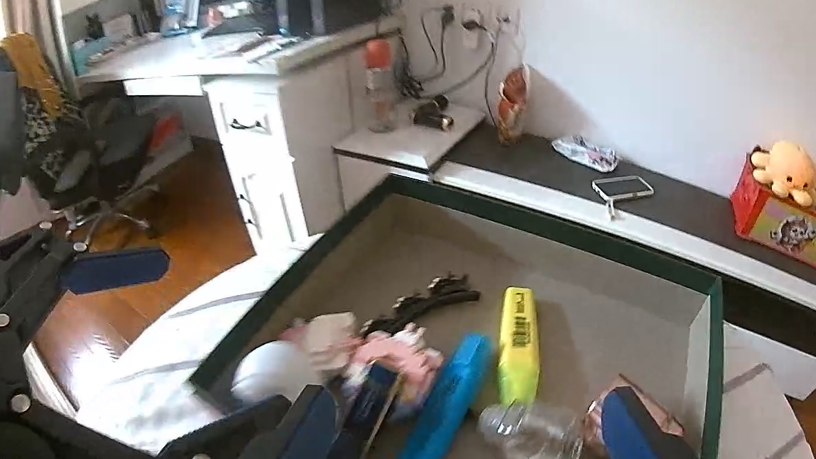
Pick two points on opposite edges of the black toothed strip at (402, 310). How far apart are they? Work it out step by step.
True size ~ 8.6 cm
Endpoints: (361, 327), (470, 284)
Size in pixels = sqrt((470 - 361)**2 + (327 - 284)**2) = 117 px
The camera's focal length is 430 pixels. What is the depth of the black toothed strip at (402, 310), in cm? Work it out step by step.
Depth = focal length * true size / size in pixels = 430 * 8.6 / 117 = 31.6 cm
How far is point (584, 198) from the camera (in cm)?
99.1
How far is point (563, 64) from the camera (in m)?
1.048
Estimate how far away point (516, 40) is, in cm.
105.1
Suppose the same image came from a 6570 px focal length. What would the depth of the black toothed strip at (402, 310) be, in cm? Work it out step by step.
Depth = focal length * true size / size in pixels = 6570 * 8.6 / 117 = 482.9 cm
